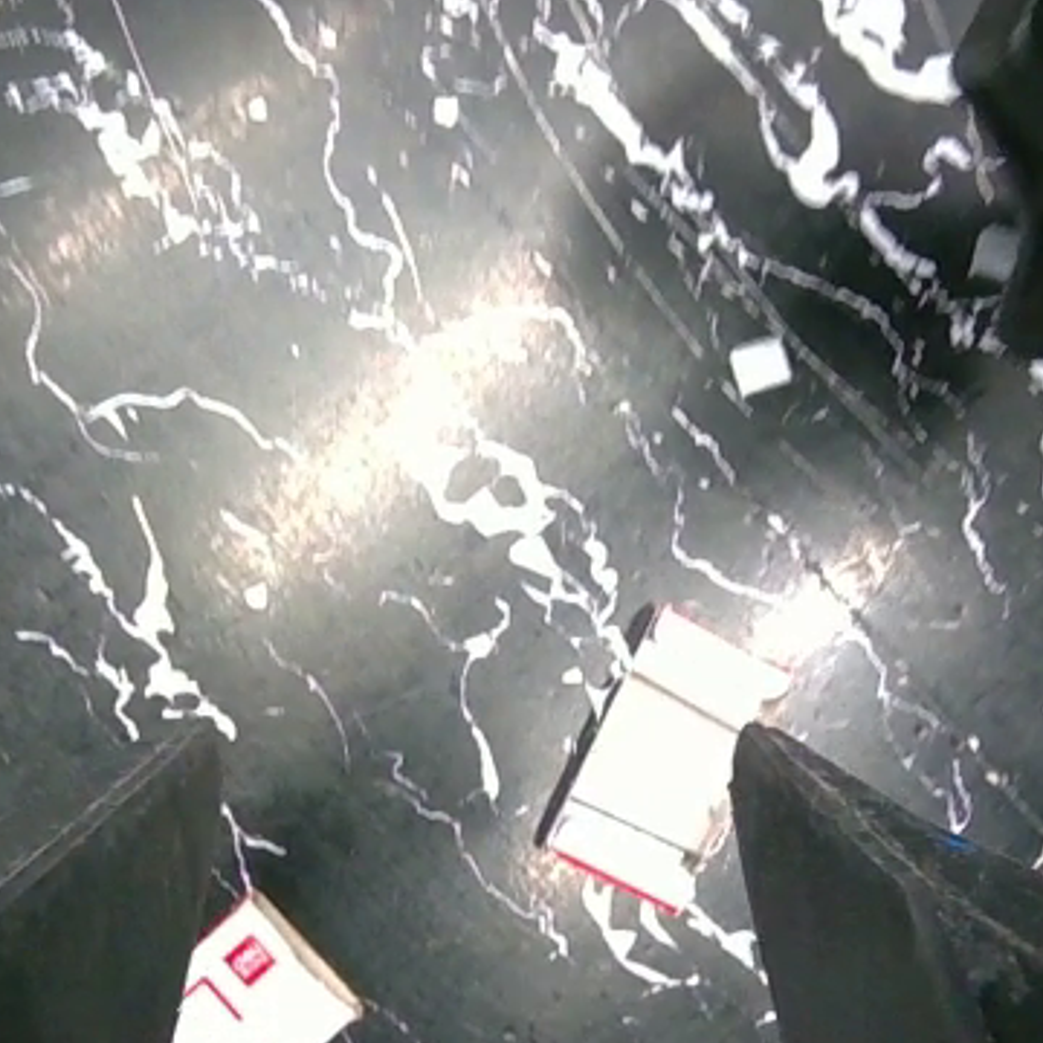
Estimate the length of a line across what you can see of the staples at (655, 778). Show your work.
Physical size ≈ 6.9 cm
Endpoints: (606, 883), (722, 639)
Size in pixels = sqrt((722 - 606)^2 + (883 - 639)^2) = 270 px
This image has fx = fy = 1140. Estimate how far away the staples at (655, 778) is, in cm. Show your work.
Depth = focal length * physical size / size in pixels = 1140 * 6.9 / 270 = 29.1 cm
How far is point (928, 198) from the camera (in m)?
0.31
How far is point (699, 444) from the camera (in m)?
0.30
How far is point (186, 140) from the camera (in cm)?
29.1
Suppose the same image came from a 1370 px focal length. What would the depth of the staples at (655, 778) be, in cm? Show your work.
Depth = focal length * physical size / size in pixels = 1370 * 6.9 / 270 = 35.0 cm
